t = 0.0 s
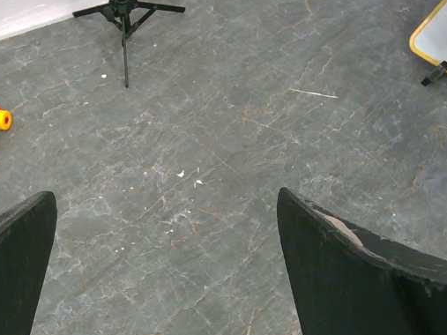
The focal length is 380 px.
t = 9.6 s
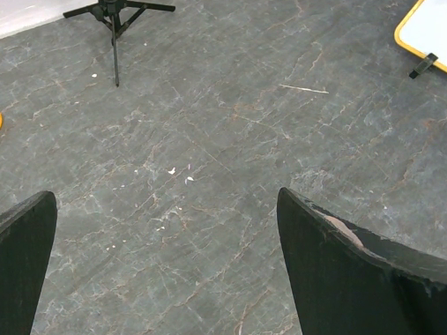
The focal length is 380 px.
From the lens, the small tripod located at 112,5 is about 527 mm away.
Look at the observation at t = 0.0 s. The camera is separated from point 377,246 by 96 mm.
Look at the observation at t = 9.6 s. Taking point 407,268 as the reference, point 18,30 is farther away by 502 mm.
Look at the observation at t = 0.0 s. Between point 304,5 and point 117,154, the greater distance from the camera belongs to point 304,5.
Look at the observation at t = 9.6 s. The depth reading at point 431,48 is 573 mm.
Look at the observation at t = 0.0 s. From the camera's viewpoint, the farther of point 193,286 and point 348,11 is point 348,11.
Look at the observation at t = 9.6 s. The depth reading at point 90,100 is 526 mm.
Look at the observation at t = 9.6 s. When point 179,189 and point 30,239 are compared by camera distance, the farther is point 179,189.
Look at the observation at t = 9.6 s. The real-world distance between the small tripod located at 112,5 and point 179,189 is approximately 289 mm.
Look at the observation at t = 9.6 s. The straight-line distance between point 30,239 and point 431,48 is 609 mm.
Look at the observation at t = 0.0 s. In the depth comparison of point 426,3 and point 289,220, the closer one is point 289,220.
